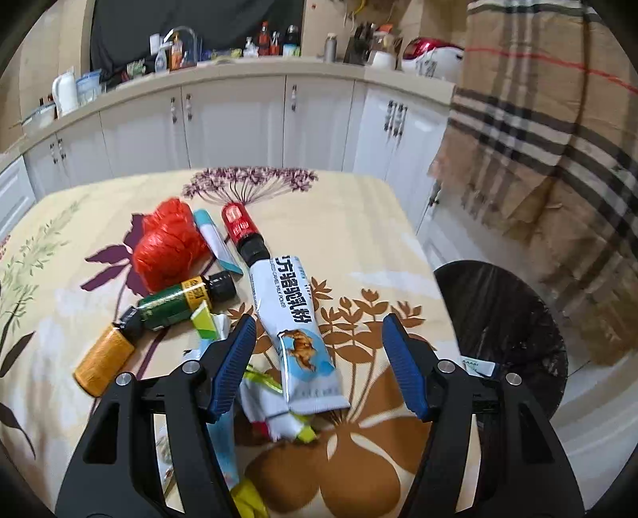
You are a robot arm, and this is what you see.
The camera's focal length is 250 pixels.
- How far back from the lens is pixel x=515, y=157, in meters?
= 0.296
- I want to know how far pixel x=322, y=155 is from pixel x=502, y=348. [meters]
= 1.050
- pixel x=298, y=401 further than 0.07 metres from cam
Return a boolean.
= True
